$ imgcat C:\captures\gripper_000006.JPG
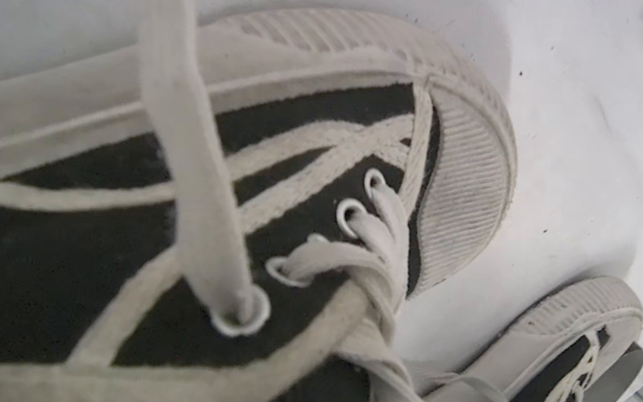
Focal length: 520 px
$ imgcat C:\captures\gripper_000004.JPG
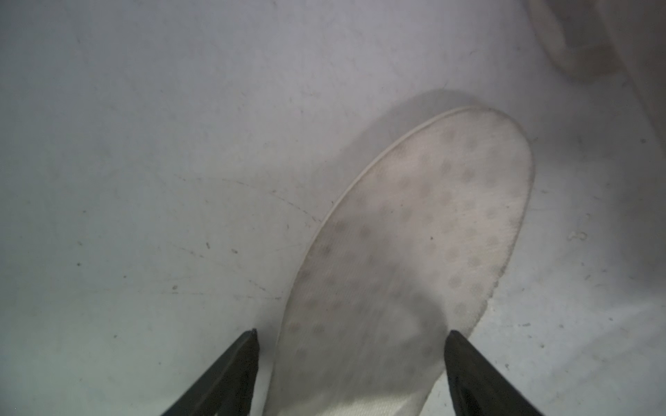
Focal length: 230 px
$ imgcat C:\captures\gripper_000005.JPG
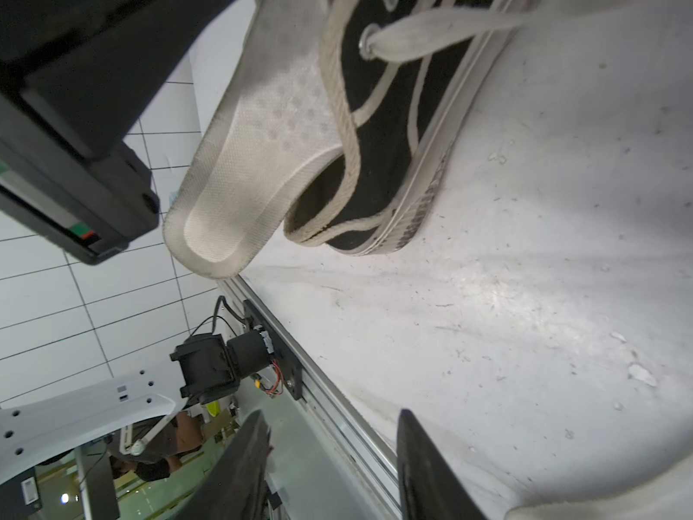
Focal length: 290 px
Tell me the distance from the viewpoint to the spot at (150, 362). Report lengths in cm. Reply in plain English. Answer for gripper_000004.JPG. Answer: Looks like 9 centimeters.
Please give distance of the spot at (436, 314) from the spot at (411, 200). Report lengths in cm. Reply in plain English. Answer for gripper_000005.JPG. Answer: Roughly 9 centimeters in a straight line.
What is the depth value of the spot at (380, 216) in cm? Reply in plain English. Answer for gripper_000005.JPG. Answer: Maybe 14 centimeters.
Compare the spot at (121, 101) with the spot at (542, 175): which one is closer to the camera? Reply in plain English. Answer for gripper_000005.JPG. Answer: The spot at (121, 101) is the nearer one.
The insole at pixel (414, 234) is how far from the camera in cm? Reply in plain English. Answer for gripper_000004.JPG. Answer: The insole at pixel (414, 234) sits about 9 centimeters away.
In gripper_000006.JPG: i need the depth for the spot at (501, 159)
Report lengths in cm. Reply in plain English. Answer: Roughly 18 centimeters.
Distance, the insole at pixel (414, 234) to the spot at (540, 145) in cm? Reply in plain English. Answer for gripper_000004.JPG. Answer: roughly 6 centimeters
